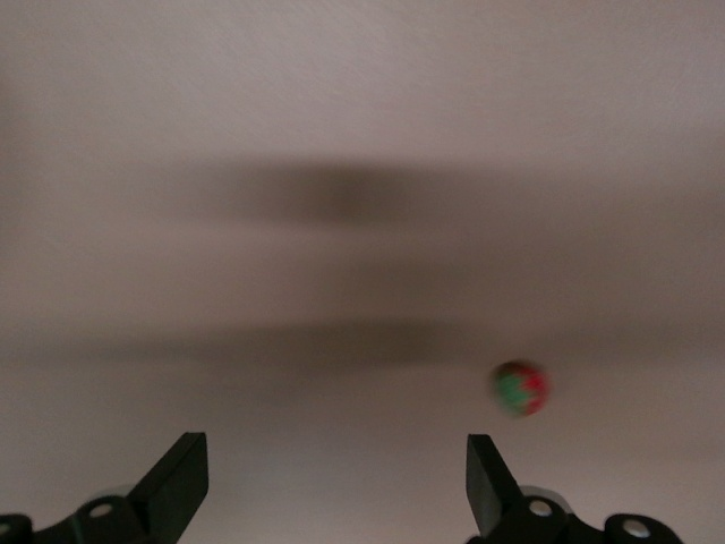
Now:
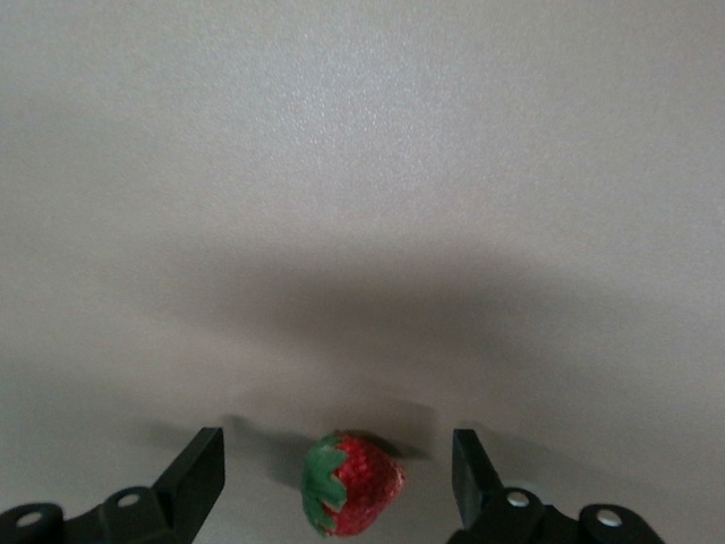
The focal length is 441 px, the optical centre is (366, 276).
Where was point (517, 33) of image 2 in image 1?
[563, 132]
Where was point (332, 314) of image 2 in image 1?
[484, 307]
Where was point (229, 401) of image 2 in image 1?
[434, 369]
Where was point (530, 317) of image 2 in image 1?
[591, 279]
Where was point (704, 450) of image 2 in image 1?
[690, 320]
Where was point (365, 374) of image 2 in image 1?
[507, 333]
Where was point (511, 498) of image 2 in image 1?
on the gripper
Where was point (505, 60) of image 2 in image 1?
[558, 148]
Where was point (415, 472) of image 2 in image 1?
[541, 375]
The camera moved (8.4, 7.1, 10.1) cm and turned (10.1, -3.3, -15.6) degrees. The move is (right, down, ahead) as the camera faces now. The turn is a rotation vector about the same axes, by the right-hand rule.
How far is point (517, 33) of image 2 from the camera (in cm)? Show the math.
Match in image 1: (563, 132)
Lens distortion: small
Without the rotation = (563, 132) rotated by (-10.1, 3.3, 15.6) degrees = (609, 271)
Parallax in y = 271 - 33 = 238 px
Pixels from centre = 271 - 276 = -5 px
Depth = (focal length * move down - pixels from centre * move ahead) / parallax = (441 * 7.1 - (-5) * 10.1) / 238 = (3131.1 - (-50.5)) / 238 = 3181.6 / 238 = 13.4 cm
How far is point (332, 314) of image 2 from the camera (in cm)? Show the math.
Match in image 1: (484, 307)
Lens distortion: small
Without the rotation = (484, 307) rotated by (-10.1, 3.3, 15.6) degrees = (492, 424)
Parallax in x = 492 - 332 = 160 px
Pixels from centre = 492 - 366 = 126 px
Depth = (focal length * move right - pixels from centre * move ahead) / parallax = (441 * 8.4 - 126 * 10.1) / 160 = (3704.4 - 1272.6) / 160 = 2431.8 / 160 = 15.2 cm
